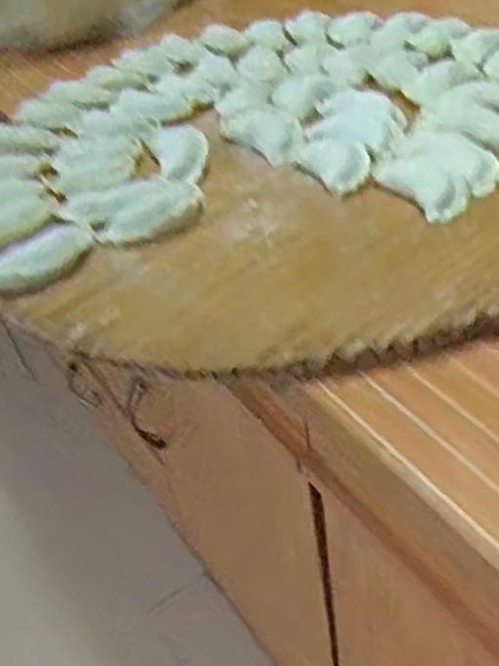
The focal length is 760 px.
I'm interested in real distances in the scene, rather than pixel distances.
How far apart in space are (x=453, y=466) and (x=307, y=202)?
0.695 feet

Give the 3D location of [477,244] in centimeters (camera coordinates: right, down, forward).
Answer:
(12.5, -4.8, 41.4)

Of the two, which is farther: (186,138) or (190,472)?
(190,472)

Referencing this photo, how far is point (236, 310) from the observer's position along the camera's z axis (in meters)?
0.399

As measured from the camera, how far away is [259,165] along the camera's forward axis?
510 millimetres

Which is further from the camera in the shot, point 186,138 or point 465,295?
point 186,138

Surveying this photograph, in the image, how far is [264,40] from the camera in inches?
25.66

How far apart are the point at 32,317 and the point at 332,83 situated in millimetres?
297

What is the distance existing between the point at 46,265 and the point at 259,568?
2.273 ft

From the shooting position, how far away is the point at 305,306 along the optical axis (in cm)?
39.7

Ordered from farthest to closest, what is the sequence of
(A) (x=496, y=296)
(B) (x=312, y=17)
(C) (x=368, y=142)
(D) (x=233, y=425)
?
(D) (x=233, y=425)
(B) (x=312, y=17)
(C) (x=368, y=142)
(A) (x=496, y=296)

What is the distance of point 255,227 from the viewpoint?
1.497ft

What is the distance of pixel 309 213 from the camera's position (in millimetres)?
460

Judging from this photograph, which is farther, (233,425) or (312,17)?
(233,425)

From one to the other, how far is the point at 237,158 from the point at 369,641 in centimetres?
67.1

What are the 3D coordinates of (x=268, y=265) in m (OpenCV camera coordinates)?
(0.011, -0.037, 0.427)

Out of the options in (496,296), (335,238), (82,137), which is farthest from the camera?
(82,137)

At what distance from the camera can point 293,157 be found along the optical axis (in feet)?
1.659

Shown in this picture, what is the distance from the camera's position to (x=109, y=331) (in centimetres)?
40.8

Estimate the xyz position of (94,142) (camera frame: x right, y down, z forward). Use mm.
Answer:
(-107, -132, 551)

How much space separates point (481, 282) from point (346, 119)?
7.58 inches

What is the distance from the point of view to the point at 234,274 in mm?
421

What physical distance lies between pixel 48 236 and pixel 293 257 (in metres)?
0.147
